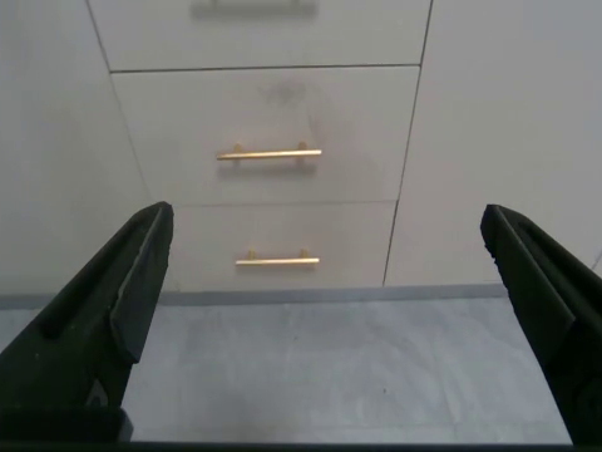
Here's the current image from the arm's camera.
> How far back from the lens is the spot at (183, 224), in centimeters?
71.5 centimeters
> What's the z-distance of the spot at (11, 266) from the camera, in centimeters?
79.9 centimeters
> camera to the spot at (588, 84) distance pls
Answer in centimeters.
56.5 centimeters
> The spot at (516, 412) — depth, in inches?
30.1 inches
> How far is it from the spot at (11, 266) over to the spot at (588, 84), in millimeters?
1032 millimeters
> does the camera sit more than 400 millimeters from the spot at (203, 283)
yes
